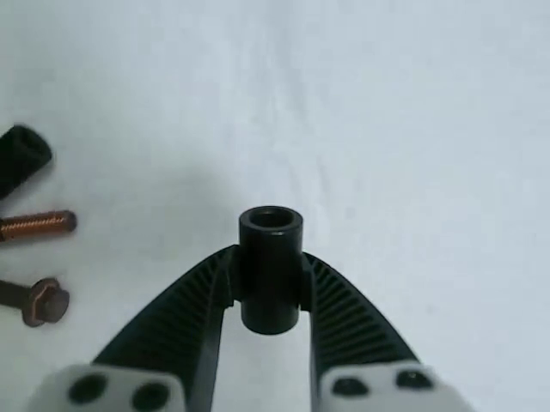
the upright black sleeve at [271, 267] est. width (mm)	24
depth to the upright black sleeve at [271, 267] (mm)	121
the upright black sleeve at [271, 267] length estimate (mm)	44
